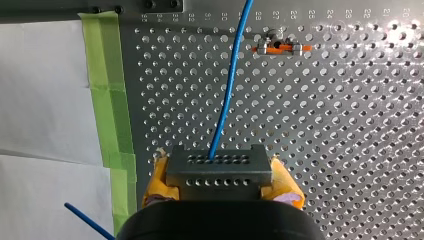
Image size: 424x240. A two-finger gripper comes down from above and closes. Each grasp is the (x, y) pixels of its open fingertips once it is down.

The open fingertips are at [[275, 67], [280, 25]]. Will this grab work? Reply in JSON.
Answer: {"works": true}

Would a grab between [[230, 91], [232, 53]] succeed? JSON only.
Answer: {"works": false, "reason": "misses"}

